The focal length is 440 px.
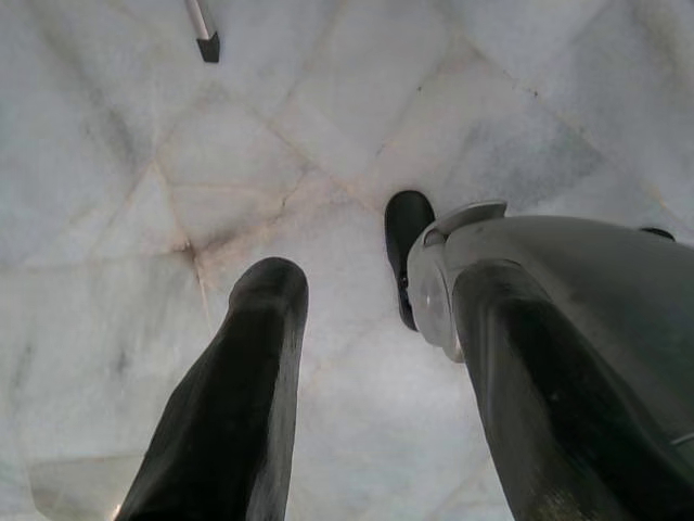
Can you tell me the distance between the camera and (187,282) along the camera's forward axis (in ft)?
2.062

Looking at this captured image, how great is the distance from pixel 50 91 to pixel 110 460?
555 mm

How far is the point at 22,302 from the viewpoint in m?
0.654

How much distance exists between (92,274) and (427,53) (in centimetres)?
56.3

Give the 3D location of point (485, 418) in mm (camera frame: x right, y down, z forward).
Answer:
(27, 30, 87)

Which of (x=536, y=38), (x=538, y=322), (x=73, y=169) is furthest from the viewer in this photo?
(x=73, y=169)

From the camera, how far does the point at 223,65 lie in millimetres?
573

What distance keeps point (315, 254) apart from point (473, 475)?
0.392 metres

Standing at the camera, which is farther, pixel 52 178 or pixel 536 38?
pixel 52 178

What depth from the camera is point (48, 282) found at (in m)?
0.645

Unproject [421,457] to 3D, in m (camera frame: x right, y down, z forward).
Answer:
(0.107, 0.278, 0.630)

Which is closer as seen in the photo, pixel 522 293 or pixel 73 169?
pixel 522 293

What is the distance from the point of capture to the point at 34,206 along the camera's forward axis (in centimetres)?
62.8

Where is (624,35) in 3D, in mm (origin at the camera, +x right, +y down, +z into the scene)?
(348, -289, 540)

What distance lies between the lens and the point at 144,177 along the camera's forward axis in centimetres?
60.8

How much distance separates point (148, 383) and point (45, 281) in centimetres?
21.6

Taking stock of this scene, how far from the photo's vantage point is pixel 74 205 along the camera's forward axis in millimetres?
623

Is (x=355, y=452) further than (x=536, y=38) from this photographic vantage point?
Yes

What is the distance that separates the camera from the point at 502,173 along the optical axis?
1.886 feet

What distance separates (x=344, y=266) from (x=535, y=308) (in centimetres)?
53.3

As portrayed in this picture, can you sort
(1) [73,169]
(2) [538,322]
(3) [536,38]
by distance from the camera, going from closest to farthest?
(2) [538,322] < (3) [536,38] < (1) [73,169]

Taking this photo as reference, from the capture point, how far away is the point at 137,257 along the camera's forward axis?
0.628 m

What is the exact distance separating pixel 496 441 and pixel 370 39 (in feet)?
1.885
